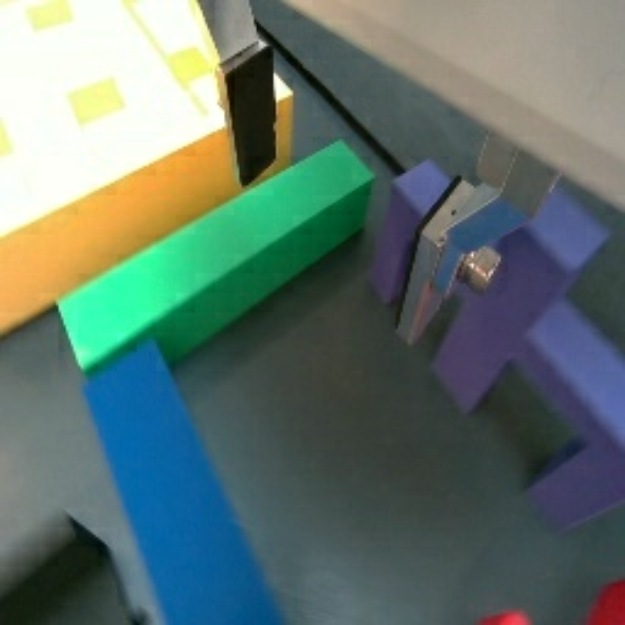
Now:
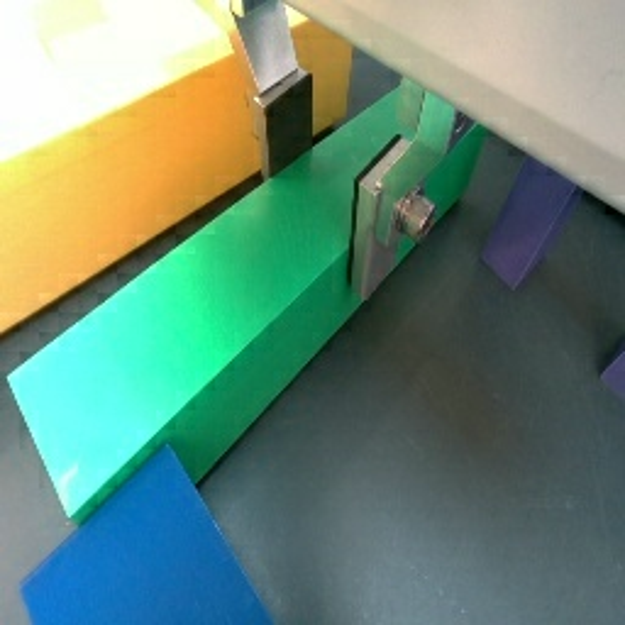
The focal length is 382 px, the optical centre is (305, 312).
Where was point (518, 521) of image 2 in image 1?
[353, 446]
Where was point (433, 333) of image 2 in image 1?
[324, 328]
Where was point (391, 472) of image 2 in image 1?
[279, 411]
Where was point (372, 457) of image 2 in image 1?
[269, 401]
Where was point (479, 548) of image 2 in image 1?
[325, 458]
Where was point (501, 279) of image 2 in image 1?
[380, 295]
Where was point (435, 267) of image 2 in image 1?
[335, 284]
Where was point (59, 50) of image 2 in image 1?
[89, 131]
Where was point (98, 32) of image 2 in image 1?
[113, 118]
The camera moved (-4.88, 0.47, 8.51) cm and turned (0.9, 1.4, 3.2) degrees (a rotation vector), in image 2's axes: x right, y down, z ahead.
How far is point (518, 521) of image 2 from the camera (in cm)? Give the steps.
Match in image 1: (353, 446)
Lens distortion: small, but non-square pixels can throw off triangulation
Depth ≈ 13.1 cm
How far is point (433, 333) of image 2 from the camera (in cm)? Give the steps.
Match in image 1: (324, 328)
Lens distortion: small
Corrected for the turn = (324, 328) rotated by (-0.9, -1.4, -3.2) degrees = (316, 333)
Shift in x = 316 − 433 = -117 px
Pixels from centre = 316 − 305 = 11 px
Depth = (focal length × move right − pixels from centre × move ahead) ÷ shift = (382 × (-4.88) − 11 × 8.51) ÷ (-117) = (-1864.16 − 93.61) ÷ (-117) = -1957.77 ÷ (-117) = 16.7 cm
